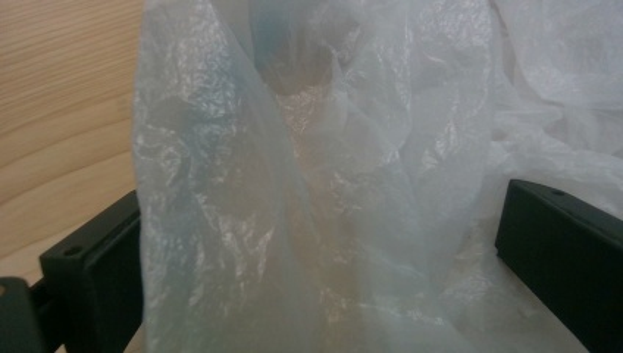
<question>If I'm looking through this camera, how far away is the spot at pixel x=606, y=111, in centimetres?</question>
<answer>I'd estimate 10.4 cm.</answer>
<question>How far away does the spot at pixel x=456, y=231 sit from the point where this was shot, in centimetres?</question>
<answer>Roughly 9.2 cm.</answer>
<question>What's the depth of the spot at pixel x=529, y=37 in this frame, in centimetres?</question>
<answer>The depth is 11.9 cm.</answer>
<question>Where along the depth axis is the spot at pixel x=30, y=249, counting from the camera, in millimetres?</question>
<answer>That's 102 mm.</answer>
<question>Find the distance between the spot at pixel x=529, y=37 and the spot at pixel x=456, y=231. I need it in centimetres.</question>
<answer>Best guess: 8.3 cm.</answer>
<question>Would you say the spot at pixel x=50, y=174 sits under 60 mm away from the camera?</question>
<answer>no</answer>
